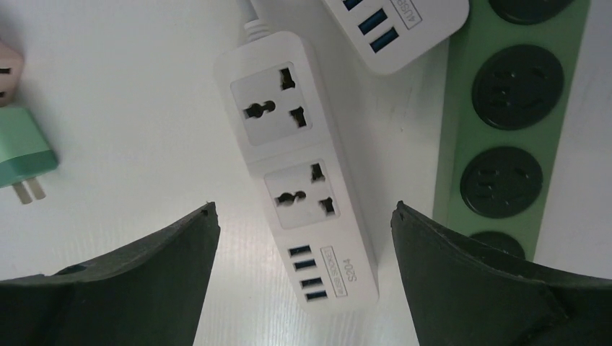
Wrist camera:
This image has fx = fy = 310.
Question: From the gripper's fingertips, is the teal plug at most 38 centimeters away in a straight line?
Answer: yes

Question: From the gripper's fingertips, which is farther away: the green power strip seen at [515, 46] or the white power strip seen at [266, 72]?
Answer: the green power strip

